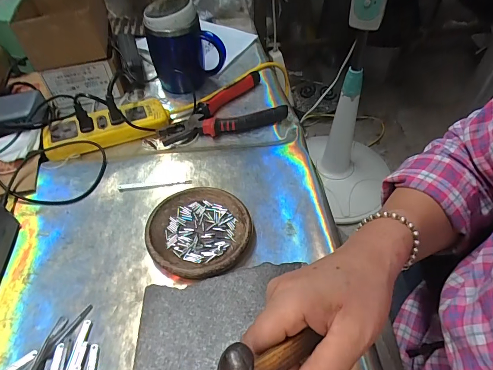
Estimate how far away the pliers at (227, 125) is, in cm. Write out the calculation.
Edge pixels: (159, 137), (259, 79)
True size across the line of sight ≈ 18.2 cm
Size in the image = √((259 - 159)² + (137 - 79)²) = 116 px
Focal length ≈ 340 px
Depth = focal length × true size / size in the image = 340 × 18.2 / 116 = 53.3 cm
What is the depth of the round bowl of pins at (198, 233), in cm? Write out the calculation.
Edge pixels: (144, 233), (253, 233)
True size across the line of sight ≈ 12.3 cm
Size in the image = 253 - 144 = 109 px
Depth = focal length × true size / size in the image = 340 × 12.3 / 109 = 38.4 cm
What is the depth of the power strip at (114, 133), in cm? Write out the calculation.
Edge pixels: (43, 145), (167, 111)
True size across the line of sight ≈ 19.3 cm
Size in the image = √((167 - 43)² + (145 - 111)²) = 129 px
Depth = focal length × true size / size in the image = 340 × 19.3 / 129 = 50.9 cm
